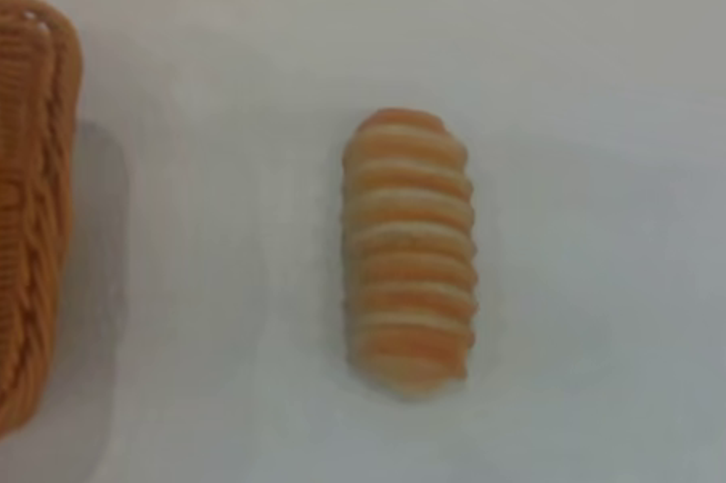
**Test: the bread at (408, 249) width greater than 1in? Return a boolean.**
true

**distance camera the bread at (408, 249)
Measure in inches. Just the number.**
17.5

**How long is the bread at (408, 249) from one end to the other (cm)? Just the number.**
14.4

